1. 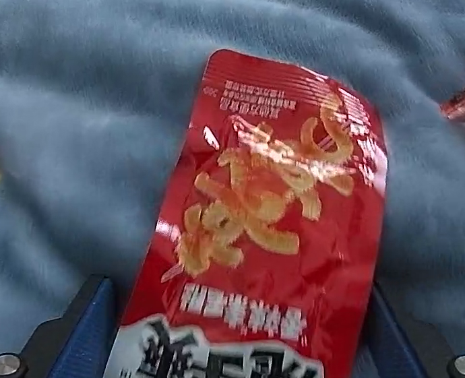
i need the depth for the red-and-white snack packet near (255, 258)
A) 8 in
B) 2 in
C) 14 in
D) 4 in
D
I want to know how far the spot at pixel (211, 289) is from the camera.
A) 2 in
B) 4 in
B
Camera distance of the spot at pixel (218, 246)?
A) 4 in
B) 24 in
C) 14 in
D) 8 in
A
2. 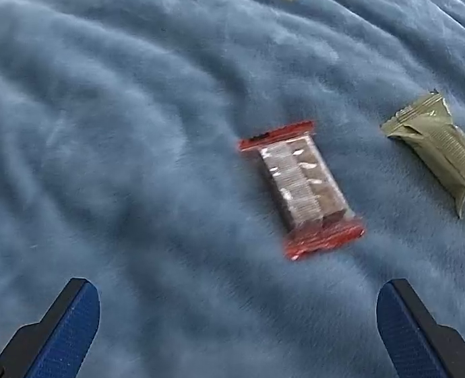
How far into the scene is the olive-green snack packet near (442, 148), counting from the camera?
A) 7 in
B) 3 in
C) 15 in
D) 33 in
A
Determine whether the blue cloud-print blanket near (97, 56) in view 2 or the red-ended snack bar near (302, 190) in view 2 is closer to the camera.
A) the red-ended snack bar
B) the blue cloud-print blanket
A
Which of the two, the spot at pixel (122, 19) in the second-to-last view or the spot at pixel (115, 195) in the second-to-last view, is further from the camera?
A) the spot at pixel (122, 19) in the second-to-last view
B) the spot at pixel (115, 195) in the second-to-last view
A
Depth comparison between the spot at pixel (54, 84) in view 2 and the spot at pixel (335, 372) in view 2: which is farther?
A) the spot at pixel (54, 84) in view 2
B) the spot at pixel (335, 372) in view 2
A
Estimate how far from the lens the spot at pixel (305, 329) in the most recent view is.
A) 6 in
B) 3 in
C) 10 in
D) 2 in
A
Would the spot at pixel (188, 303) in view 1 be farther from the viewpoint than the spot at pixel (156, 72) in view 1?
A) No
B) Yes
A
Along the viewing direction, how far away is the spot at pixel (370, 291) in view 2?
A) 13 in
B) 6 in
B
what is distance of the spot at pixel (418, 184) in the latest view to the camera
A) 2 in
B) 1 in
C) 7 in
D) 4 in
C
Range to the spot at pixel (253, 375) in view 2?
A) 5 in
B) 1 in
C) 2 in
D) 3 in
A
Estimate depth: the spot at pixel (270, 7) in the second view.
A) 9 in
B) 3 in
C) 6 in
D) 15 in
A
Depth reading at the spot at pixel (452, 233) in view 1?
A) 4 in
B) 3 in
A
